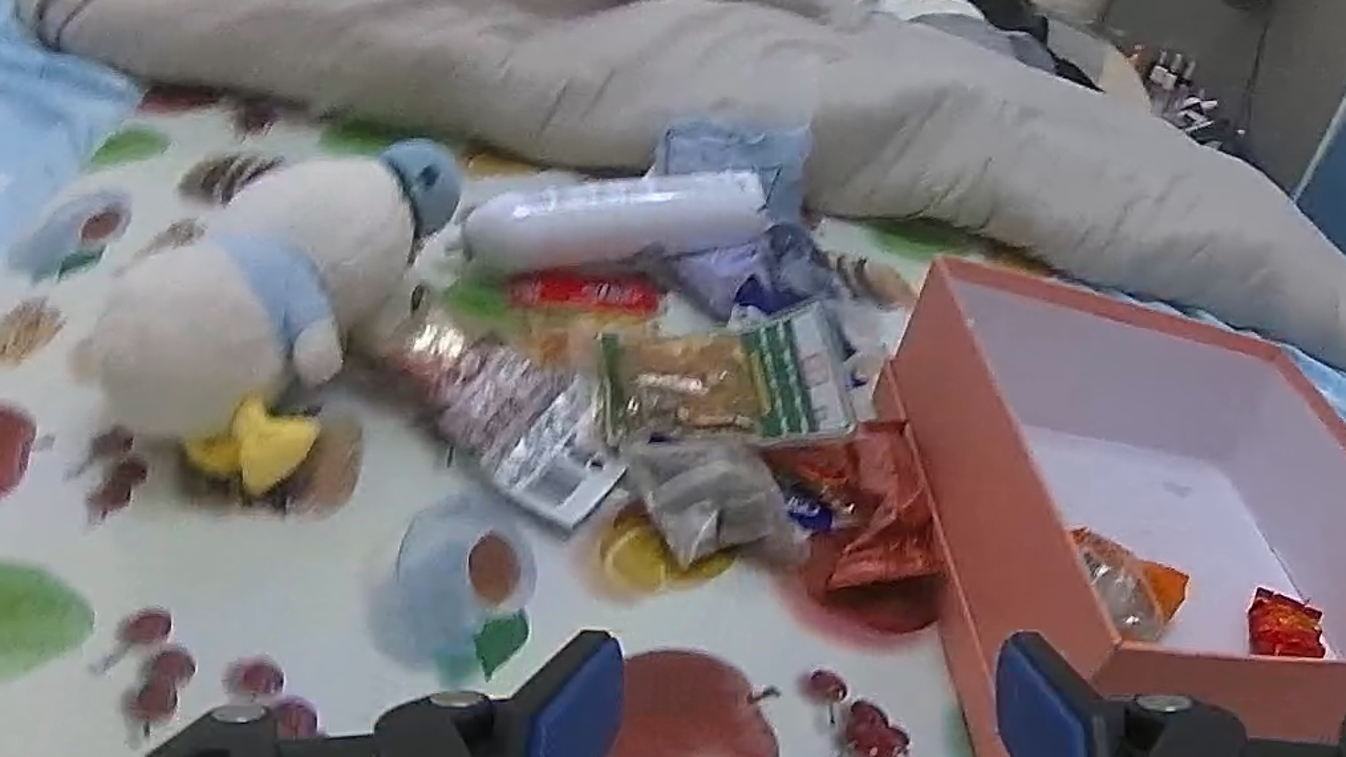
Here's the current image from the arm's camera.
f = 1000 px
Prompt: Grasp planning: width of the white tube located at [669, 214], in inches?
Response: about 2.2 in

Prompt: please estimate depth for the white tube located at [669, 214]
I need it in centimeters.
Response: about 69.2 cm

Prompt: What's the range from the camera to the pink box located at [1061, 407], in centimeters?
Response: about 72.5 cm

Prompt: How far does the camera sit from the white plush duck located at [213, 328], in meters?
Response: about 0.399 m

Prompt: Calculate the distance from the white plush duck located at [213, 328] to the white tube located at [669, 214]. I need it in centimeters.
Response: about 35.6 cm

